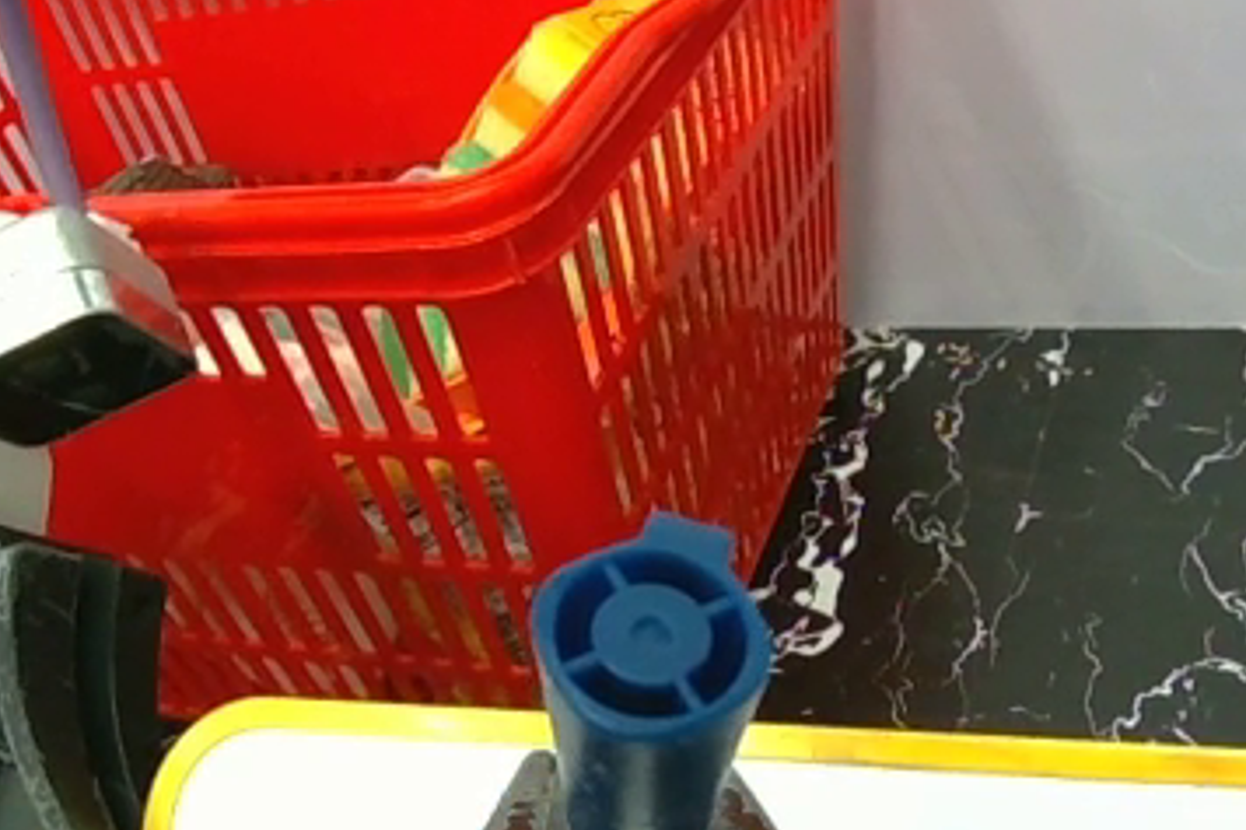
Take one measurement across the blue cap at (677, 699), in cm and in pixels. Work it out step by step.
True size ≈ 1.3 cm
Edge pixels: (555, 722), (765, 683)
Size in pixels = √((765 − 555)² + (722 − 683)²) = 214 px
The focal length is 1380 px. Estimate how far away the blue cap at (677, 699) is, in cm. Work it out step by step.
Distance from the camera = focal length × true size ÷ size in pixels = 1380 × 1.3 ÷ 214 = 8.4 cm
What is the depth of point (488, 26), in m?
0.577
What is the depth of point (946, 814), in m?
0.193
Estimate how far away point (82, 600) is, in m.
0.271
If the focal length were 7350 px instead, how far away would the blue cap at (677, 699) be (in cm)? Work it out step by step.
Distance from the camera = focal length × true size ÷ size in pixels = 7350 × 1.3 ÷ 214 = 44.6 cm
